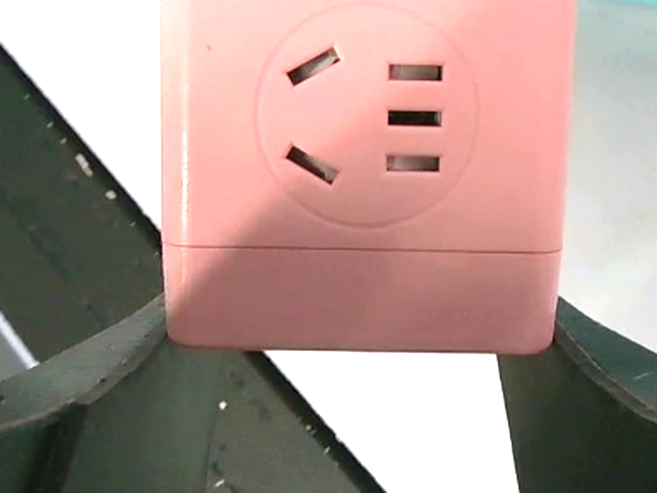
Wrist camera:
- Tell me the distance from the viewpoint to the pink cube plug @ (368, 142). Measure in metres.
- ~0.093 metres.
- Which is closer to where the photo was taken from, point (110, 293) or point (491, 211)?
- Point (491, 211).
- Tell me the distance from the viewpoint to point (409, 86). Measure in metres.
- ~0.091 metres.
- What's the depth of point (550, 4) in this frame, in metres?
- ~0.088 metres.
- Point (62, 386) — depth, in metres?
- ~0.083 metres.
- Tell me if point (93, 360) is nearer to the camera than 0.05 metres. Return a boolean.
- False
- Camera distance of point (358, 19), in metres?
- ~0.089 metres.
